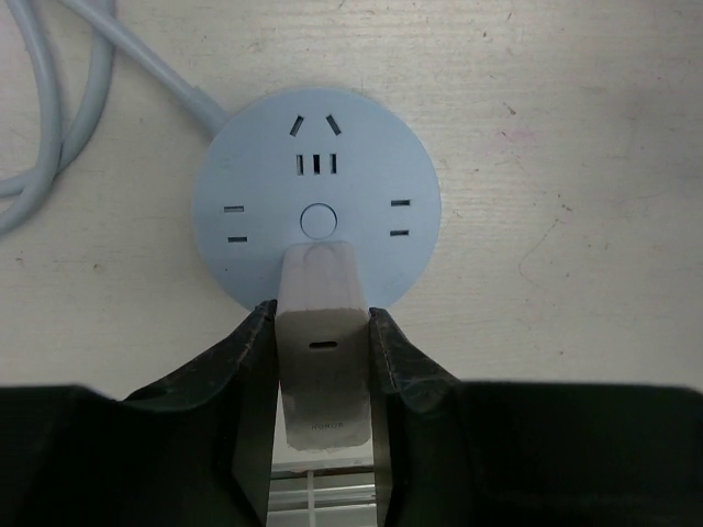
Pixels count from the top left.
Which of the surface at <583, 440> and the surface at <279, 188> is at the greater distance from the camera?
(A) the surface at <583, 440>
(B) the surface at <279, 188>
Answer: B
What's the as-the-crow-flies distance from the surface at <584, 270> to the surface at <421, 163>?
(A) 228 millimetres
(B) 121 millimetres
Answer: B
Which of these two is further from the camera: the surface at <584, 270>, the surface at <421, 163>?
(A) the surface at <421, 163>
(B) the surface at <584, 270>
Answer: B
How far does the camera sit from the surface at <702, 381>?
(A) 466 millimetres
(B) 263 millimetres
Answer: B
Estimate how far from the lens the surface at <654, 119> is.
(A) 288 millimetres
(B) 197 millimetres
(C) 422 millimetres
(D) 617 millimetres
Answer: B
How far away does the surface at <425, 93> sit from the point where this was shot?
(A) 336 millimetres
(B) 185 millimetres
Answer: B
